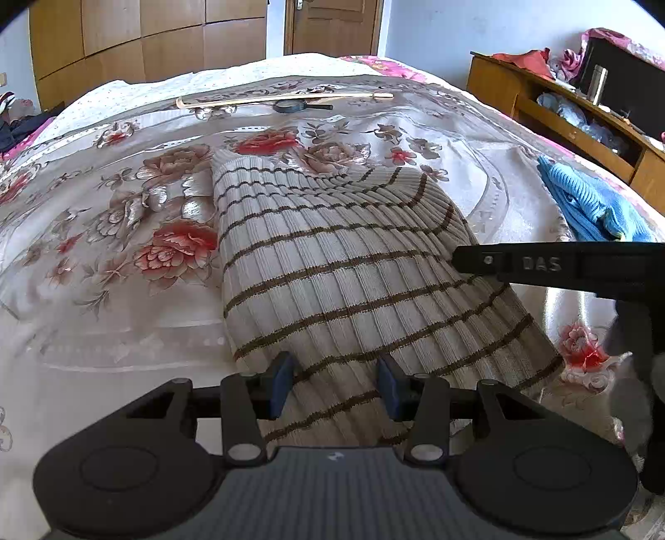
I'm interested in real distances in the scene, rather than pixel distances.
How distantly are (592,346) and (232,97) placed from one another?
0.75 metres

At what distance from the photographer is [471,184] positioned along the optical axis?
0.33 metres

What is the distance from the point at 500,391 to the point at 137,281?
0.25m

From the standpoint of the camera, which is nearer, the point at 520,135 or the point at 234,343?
the point at 234,343

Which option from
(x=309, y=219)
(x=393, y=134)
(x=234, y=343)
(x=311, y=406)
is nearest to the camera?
(x=311, y=406)

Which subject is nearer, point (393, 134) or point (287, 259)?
point (287, 259)

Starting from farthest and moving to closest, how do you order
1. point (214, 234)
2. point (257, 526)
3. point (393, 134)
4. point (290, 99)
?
1. point (290, 99)
2. point (393, 134)
3. point (214, 234)
4. point (257, 526)

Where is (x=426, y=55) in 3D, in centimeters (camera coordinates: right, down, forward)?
(77.4, -195.5, 197.5)

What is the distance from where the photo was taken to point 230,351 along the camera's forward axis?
0.18 m

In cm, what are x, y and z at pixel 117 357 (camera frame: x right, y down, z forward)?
(-14.6, 4.7, 16.7)

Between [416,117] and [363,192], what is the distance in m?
0.34

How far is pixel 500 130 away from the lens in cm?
55.8

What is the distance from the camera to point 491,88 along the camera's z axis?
114.6cm

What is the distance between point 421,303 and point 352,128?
0.35 meters

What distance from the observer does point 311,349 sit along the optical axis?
0.15m

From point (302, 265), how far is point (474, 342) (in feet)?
0.34

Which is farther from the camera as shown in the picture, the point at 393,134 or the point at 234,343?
the point at 393,134

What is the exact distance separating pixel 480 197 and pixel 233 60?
214.4 cm

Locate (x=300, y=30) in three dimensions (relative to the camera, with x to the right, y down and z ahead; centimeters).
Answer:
(-29.8, -223.8, 198.6)

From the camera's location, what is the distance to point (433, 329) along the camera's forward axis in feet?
0.52

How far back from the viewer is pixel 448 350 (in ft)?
0.50

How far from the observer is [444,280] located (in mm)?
179

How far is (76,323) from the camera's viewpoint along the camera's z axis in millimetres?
177
